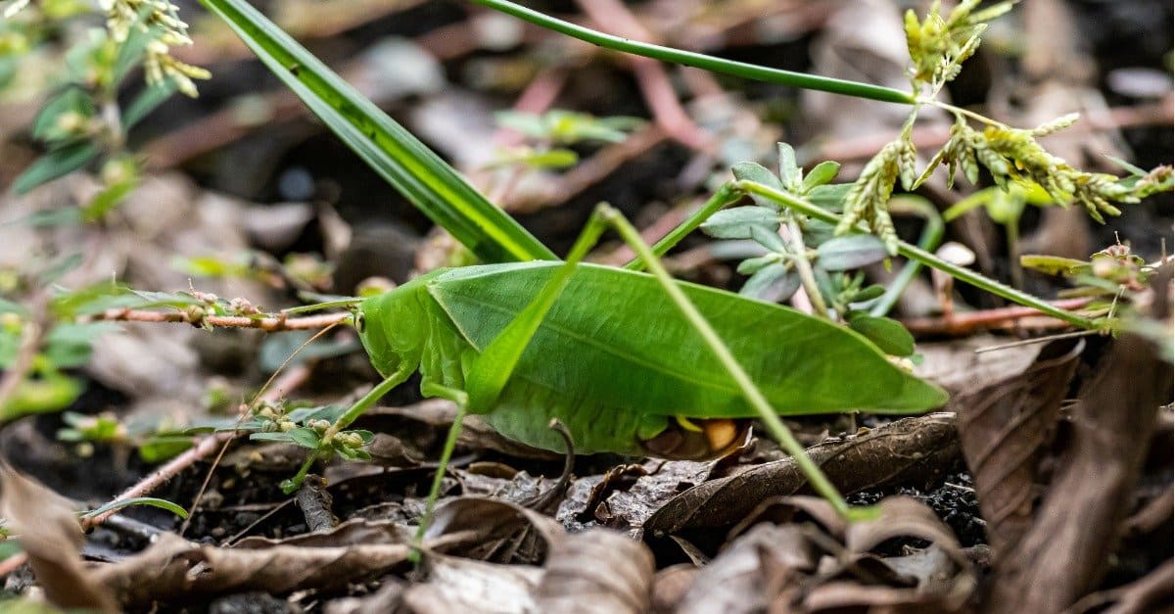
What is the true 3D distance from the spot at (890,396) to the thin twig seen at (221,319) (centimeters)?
approximately 6 centimeters

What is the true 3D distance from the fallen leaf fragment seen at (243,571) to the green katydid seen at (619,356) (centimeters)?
approximately 3 centimeters

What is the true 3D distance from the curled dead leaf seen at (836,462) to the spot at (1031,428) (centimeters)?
approximately 2 centimeters

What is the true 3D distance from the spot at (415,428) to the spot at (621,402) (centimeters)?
approximately 4 centimeters

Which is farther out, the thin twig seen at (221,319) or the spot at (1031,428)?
the thin twig seen at (221,319)

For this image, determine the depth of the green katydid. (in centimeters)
approximately 11 centimeters

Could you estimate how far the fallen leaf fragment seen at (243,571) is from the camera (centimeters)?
approximately 9 centimeters

